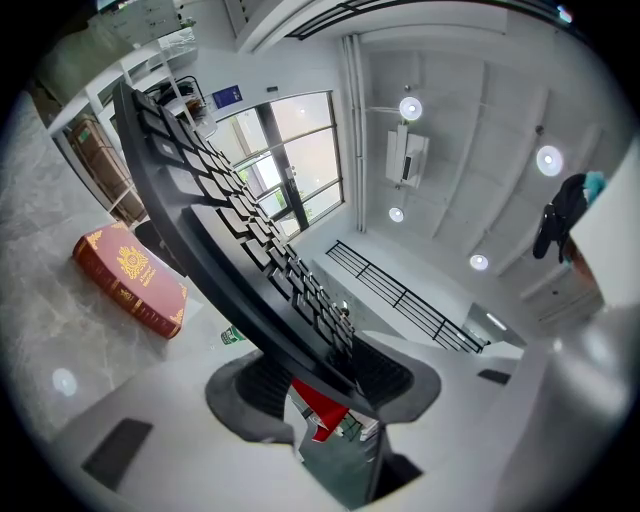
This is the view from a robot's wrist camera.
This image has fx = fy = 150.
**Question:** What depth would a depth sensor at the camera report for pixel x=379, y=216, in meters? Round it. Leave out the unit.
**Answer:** 5.6

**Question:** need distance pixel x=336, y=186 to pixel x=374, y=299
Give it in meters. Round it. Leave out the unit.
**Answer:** 3.8

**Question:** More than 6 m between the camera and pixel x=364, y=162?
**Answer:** No.

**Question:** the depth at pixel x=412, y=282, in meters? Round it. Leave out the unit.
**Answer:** 4.2

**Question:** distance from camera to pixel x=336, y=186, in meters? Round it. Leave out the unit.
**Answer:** 4.8

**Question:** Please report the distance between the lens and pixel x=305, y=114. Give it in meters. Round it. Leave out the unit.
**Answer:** 2.8

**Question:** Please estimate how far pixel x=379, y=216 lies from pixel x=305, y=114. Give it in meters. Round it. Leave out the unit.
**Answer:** 4.3

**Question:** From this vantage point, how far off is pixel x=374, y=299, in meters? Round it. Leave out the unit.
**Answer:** 4.2

